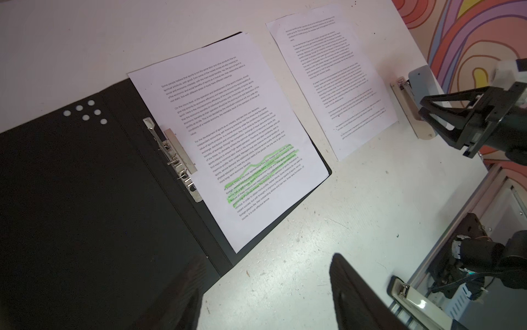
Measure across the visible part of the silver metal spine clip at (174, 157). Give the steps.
Real size ≈ 3.0 cm
Edge pixels: (166, 163), (184, 151)
Size in the image = √((184 − 166)² + (163 − 151)²) = 22 px
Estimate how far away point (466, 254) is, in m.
0.379
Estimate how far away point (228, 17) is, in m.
0.346
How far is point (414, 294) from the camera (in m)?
0.322
